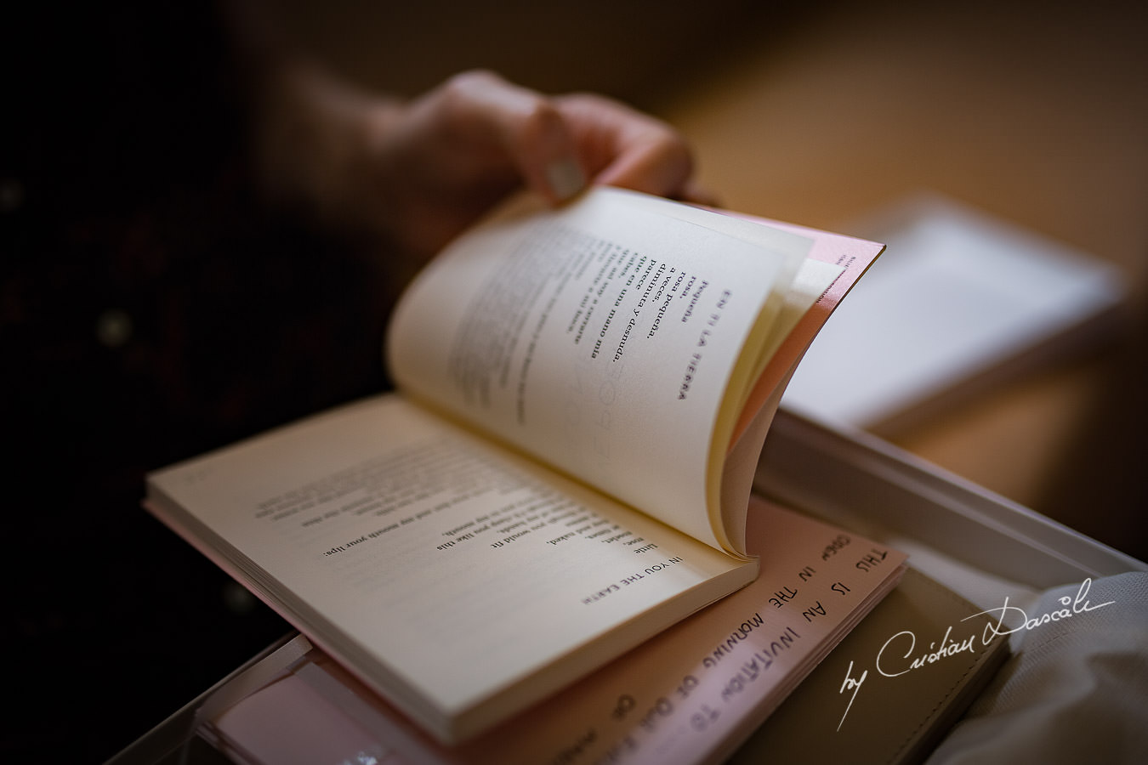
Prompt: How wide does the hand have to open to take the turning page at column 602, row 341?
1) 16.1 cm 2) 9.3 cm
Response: 2

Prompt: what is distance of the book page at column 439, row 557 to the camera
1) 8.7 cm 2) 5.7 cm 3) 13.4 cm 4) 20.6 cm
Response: 4

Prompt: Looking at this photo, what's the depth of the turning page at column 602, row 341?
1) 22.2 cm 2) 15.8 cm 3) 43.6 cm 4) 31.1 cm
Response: 1

